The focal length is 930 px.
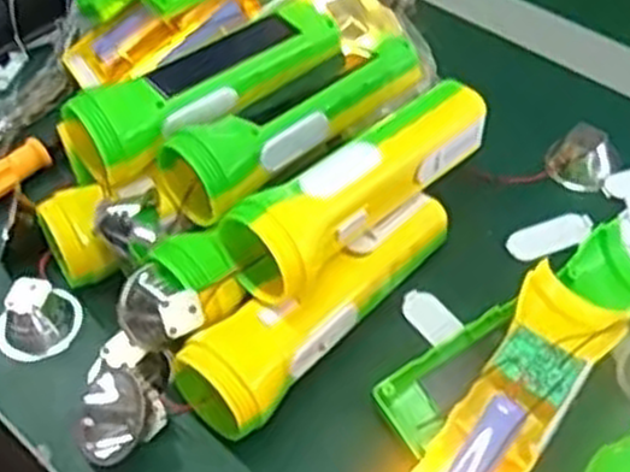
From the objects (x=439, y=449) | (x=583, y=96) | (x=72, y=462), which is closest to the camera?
(x=439, y=449)

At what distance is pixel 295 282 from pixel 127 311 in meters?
0.087

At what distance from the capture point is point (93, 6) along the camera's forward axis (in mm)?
605

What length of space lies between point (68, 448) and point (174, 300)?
94 millimetres

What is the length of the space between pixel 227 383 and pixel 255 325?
0.030 meters

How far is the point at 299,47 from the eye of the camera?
54.1cm

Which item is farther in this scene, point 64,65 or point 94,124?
point 64,65

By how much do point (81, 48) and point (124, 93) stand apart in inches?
5.85

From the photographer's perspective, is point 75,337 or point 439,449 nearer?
point 439,449

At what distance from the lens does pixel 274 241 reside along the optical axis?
1.436 ft

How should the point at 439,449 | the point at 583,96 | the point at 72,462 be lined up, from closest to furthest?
the point at 439,449
the point at 72,462
the point at 583,96

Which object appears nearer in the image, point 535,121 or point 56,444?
point 56,444

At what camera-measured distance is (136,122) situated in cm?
50.3

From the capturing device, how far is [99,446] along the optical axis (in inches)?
17.60

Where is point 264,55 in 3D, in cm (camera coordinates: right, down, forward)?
(-2.9, -10.4, 53.2)

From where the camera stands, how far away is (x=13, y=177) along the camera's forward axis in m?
0.576

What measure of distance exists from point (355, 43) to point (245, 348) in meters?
0.223

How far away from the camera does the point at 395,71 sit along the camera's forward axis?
54.0 cm

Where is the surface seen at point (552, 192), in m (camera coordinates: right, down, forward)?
(0.144, -0.027, 0.559)

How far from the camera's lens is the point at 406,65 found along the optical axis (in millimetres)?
545

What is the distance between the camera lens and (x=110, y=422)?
0.453 metres

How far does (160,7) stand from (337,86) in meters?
0.130

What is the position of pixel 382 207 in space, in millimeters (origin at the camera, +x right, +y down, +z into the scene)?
(35, -15, 485)
